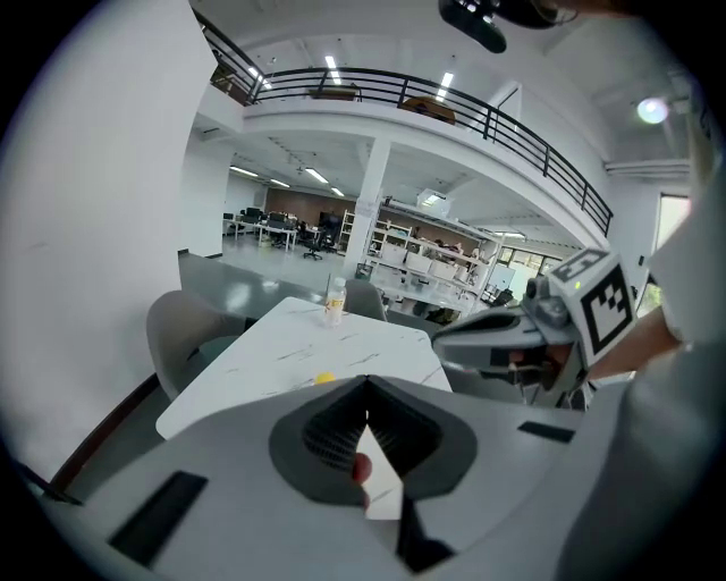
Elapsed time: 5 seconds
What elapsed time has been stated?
5 seconds
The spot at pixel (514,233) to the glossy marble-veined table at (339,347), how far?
It comes to 5.21 m.
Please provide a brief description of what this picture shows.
A fisheye view over a gripper shows a white veined table with a bottle and a small yellow object on it, a second device bearing a black-and-white marker to the right, and a spacious office with a railed upper level in the background.
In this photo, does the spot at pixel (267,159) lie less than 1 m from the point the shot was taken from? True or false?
false
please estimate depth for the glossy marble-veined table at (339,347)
0.55 m.
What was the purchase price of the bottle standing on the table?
The photo cannot show that.
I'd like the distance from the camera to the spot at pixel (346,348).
0.55 m or so.
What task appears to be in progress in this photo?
Hand-held grippers appear to be in use for handling small items at a table.
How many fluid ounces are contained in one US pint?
One US pint contains 16 US fluid ounces.
